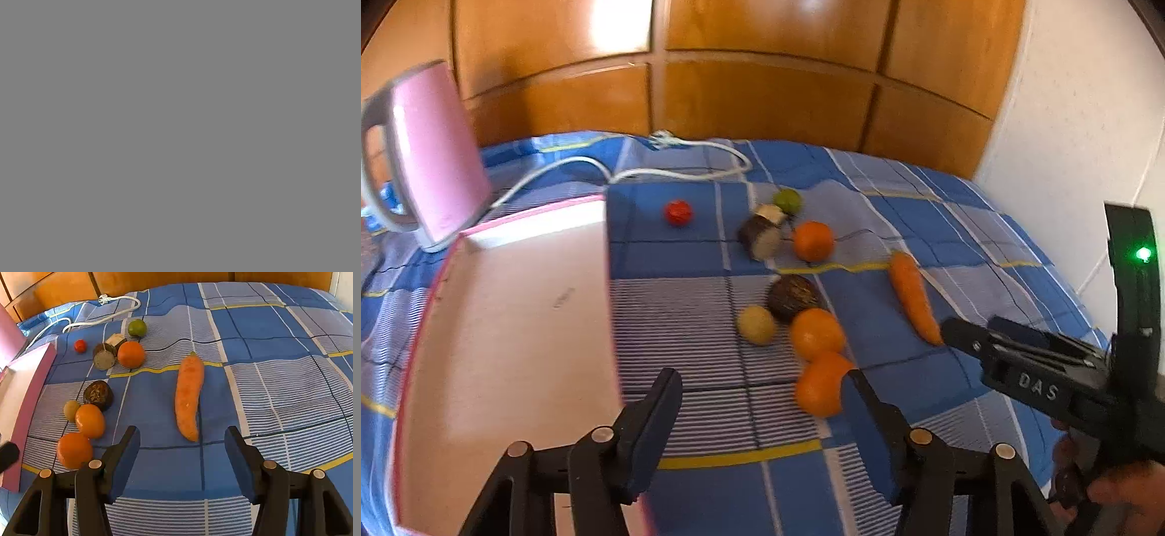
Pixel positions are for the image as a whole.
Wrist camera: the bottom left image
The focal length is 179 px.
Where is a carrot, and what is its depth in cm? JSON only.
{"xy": [188, 392], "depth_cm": 18.1}
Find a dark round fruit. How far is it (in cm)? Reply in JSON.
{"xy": [98, 395], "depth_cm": 19.5}
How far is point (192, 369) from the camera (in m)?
0.195
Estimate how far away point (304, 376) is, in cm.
19.1
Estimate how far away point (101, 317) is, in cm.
36.9
